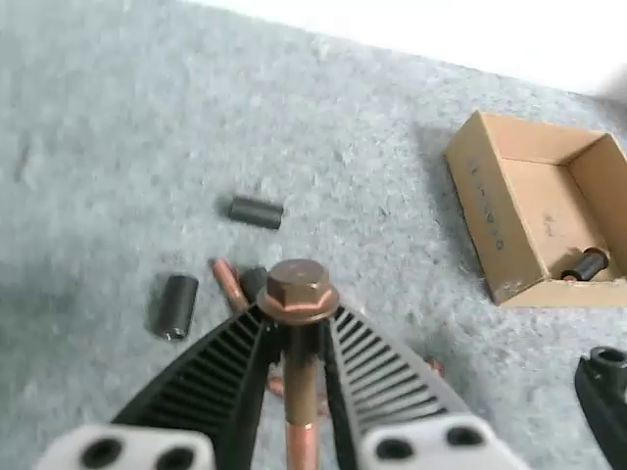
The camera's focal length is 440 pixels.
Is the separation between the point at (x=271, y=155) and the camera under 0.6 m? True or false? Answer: true
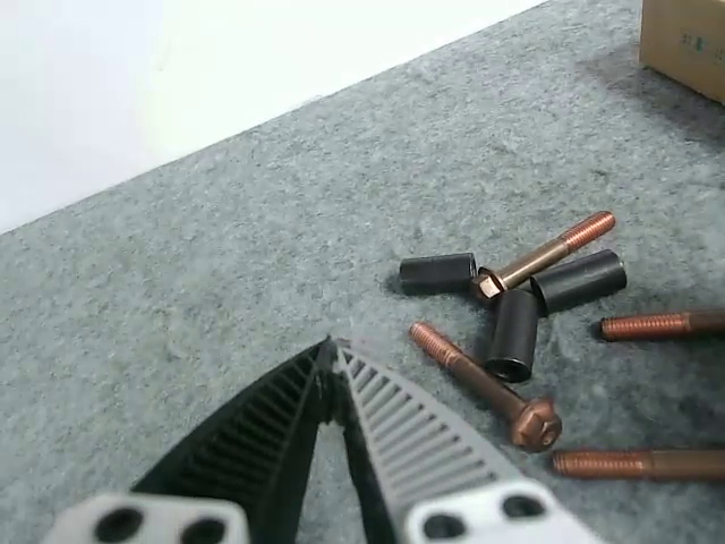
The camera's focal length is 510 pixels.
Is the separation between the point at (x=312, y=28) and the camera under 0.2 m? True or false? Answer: false
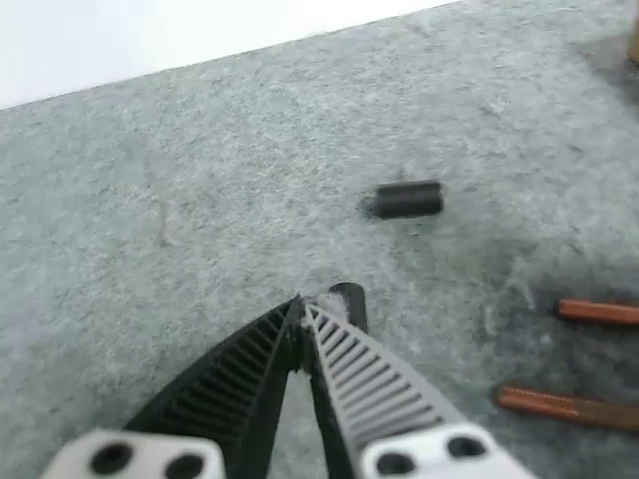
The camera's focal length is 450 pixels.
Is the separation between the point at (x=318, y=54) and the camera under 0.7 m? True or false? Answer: true
